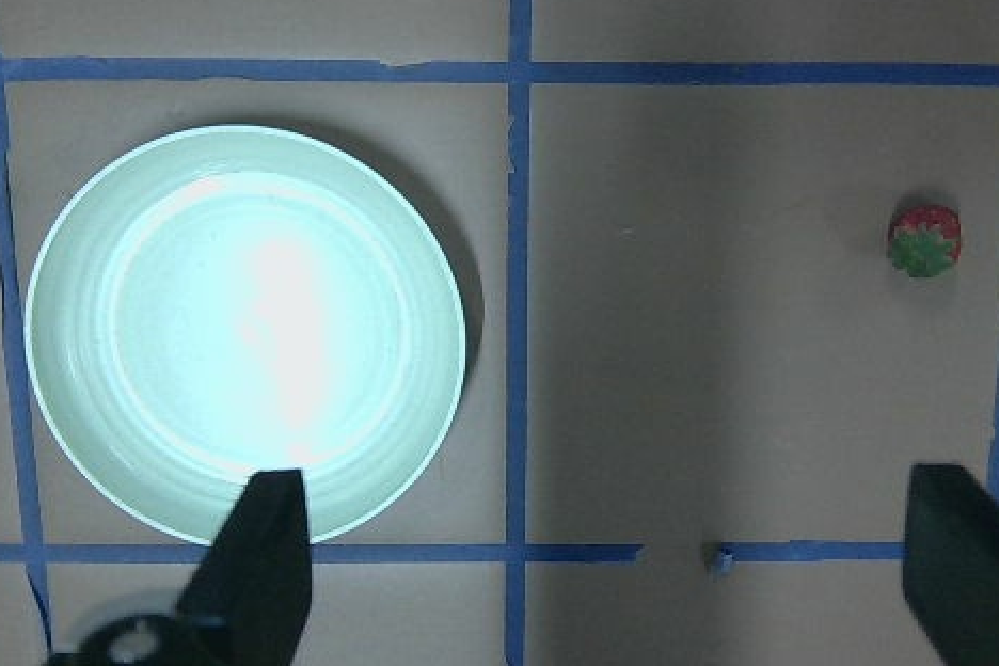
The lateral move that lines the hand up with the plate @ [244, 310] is 153 mm left.
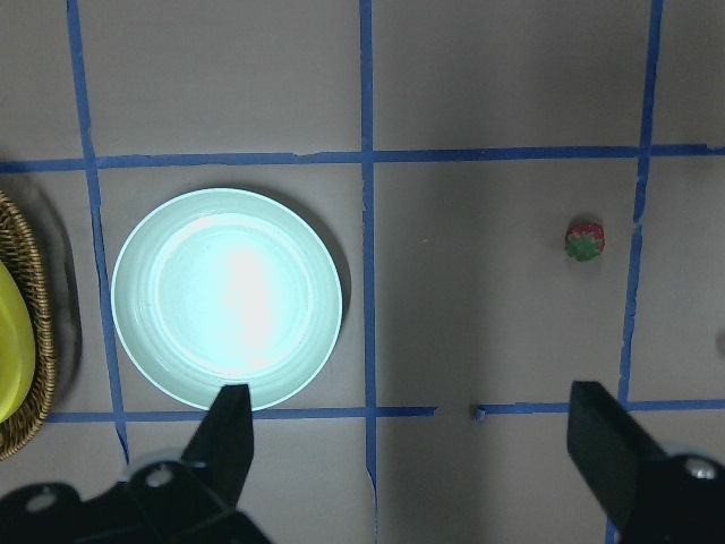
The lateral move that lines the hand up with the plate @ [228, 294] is 146 mm left.
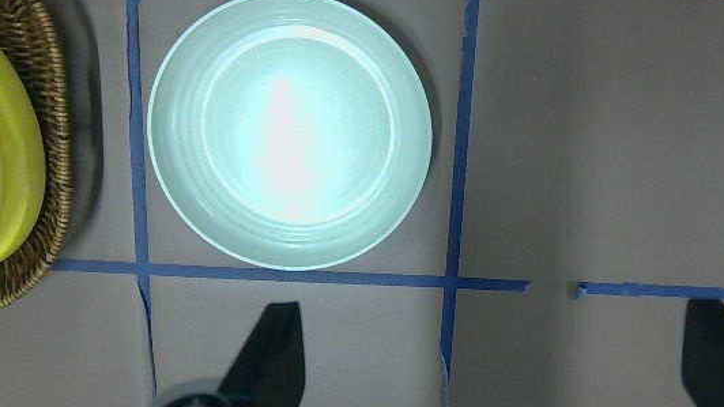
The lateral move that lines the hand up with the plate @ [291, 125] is 130 mm left.
